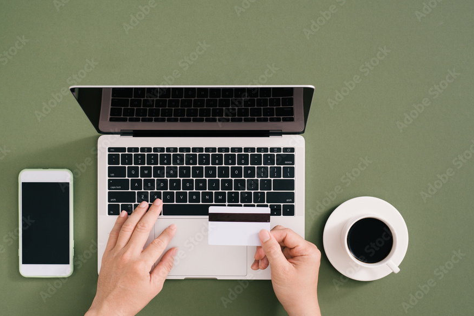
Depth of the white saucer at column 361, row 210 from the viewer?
54 centimetres
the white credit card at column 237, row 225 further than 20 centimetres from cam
Yes
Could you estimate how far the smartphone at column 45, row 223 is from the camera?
55 centimetres
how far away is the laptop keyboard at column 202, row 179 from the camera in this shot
53 centimetres
